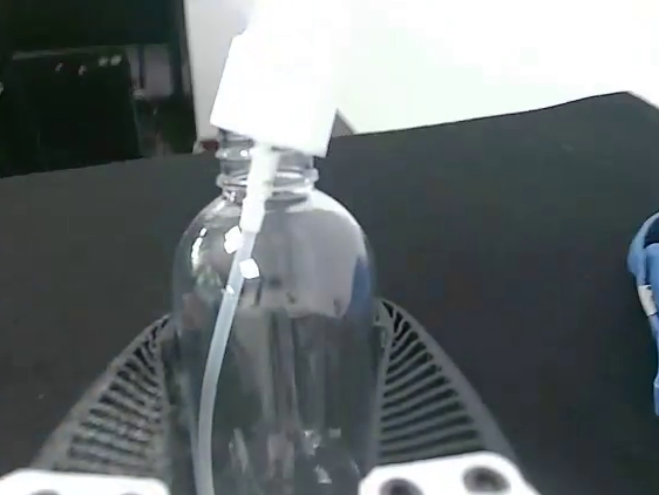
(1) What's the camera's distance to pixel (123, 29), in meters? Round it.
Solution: 1.43 m
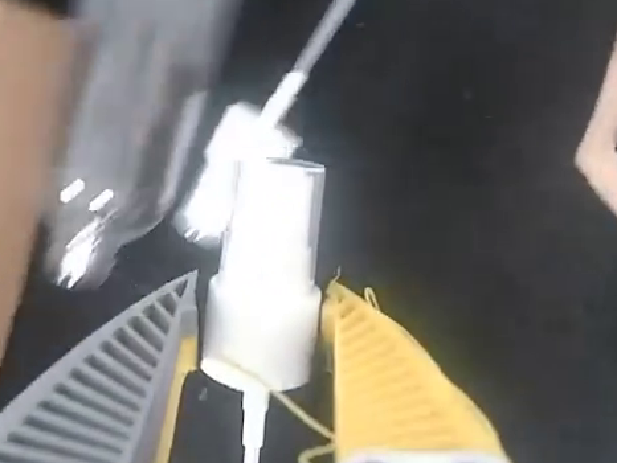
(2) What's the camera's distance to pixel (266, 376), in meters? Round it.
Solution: 0.12 m
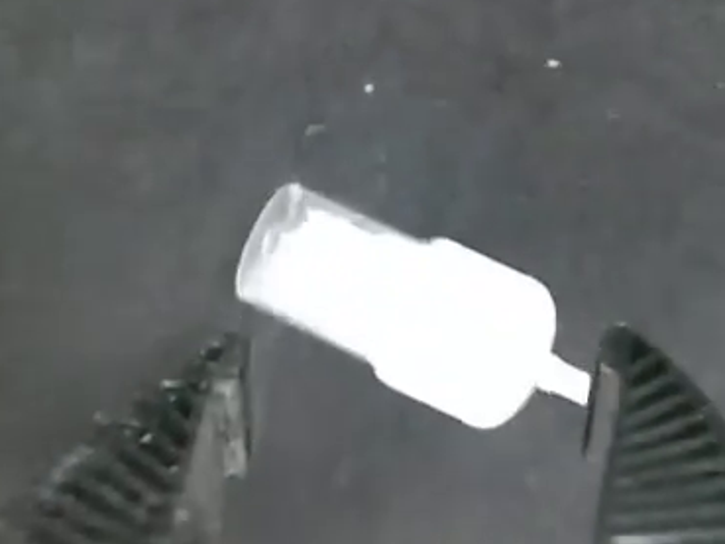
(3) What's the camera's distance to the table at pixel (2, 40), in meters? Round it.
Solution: 0.11 m
